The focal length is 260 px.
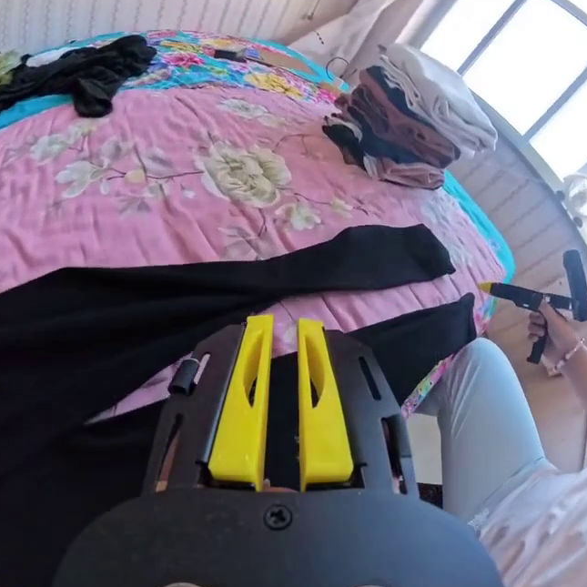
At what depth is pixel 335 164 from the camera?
0.558 metres

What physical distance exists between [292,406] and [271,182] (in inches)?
14.30

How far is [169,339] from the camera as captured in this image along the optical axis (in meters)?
0.226

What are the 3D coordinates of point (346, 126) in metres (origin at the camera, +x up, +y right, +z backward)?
(0.443, 0.139, -0.599)

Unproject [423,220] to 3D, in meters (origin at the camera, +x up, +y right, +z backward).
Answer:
(0.185, 0.322, -0.582)

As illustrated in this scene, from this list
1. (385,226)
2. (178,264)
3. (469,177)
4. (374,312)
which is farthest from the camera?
(469,177)

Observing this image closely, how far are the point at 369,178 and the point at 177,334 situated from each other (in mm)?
566

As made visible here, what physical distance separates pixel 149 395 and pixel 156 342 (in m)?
0.051

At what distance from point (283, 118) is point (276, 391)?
0.640 meters

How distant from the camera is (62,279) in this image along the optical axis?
0.672 feet

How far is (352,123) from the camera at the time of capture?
60.5cm

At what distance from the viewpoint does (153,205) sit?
0.324m

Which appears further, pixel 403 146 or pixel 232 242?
pixel 403 146

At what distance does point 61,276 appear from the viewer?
0.207 metres

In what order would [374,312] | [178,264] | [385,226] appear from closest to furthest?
[178,264]
[374,312]
[385,226]

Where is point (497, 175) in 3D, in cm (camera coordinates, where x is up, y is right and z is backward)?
(72.0, 118.7, -114.3)

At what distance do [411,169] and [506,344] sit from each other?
152.8 centimetres

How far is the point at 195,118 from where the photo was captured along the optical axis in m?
0.454

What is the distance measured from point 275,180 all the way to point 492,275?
668 mm

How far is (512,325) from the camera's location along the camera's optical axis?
130.8cm

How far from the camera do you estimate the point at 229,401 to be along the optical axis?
7.5cm

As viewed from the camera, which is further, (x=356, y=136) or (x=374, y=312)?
(x=356, y=136)

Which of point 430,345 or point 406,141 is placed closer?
point 430,345
